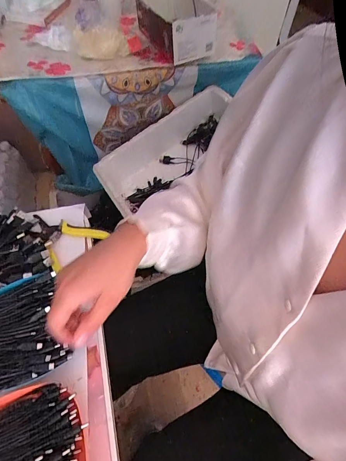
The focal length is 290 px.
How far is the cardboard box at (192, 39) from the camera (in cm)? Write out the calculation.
Opposite edges: (216, 13), (175, 65)
True size: about 16.4 cm
Apparent size = sqrt((216 - 175)^2 + (65 - 13)^2) = 66 px
Distance from the camera = focal length * true size / apparent size = 290 * 16.4 / 66 = 72.1 cm
